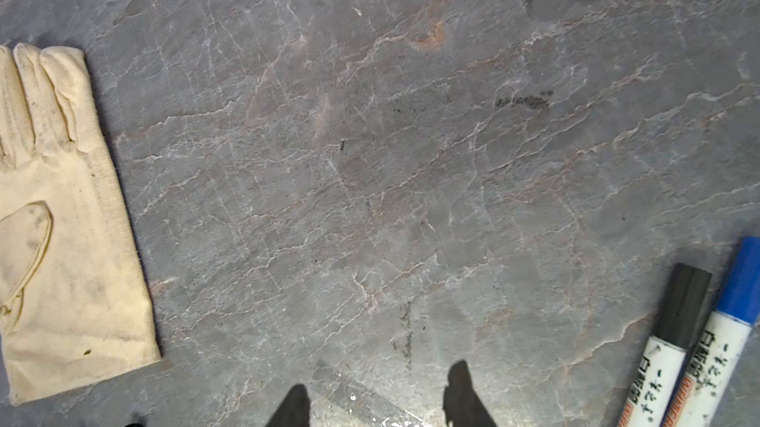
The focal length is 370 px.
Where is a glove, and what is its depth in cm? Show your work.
Position in the image: (54, 240)
Opposite edges: (15, 47), (87, 384)
Size in pixels = sqrt((87 - 15)^2 + (384 - 47)^2) = 345 px
True size: about 23.2 cm
Distance = focal length * true size / size in pixels = 370 * 23.2 / 345 = 24.9 cm
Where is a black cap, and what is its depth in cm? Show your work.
Position in the image: (678, 324)
Opposite edges: (671, 343), (696, 267)
Size in pixels = sqrt((696 - 671)^2 + (343 - 267)^2) = 80 px
True size: about 3.3 cm
Distance = focal length * true size / size in pixels = 370 * 3.3 / 80 = 15.3 cm
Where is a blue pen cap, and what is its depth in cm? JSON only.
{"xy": [758, 260], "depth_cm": 15.6}
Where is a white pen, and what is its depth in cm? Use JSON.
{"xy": [729, 324], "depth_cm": 15.7}
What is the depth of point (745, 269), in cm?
15.7
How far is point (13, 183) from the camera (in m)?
0.277
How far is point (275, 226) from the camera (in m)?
0.228
